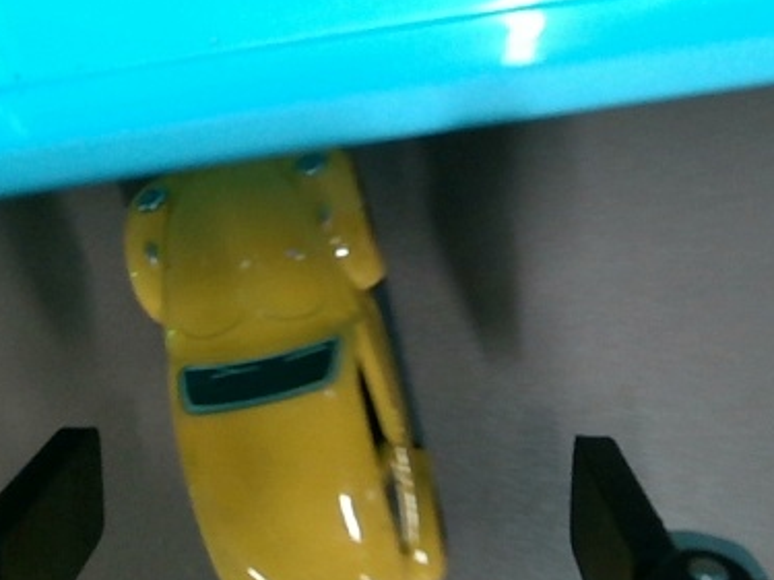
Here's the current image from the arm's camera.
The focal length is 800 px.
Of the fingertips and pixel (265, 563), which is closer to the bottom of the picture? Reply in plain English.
Pixel (265, 563) is nearer the bottom of the picture than the fingertips.
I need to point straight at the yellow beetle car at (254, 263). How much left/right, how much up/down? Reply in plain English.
The move is 0.6in to the left and 1.9in up.
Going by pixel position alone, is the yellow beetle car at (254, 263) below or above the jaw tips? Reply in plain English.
In the photo, the yellow beetle car at (254, 263) is above the jaw tips.
